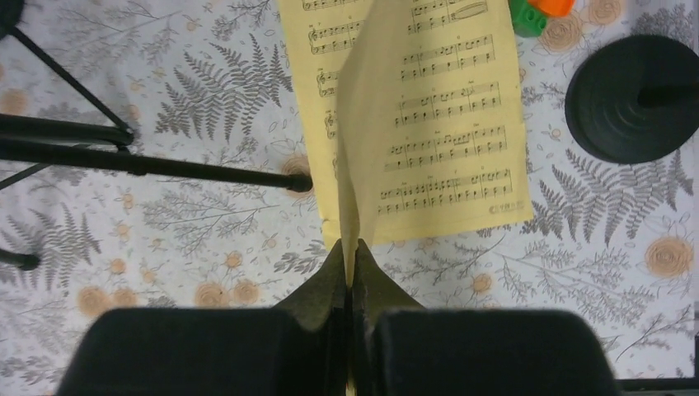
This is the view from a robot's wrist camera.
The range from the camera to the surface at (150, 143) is 0.381m.
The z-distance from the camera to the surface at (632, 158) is 0.319m.
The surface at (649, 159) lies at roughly 0.318m from the camera.
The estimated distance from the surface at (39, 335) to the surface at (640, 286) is 0.666m.
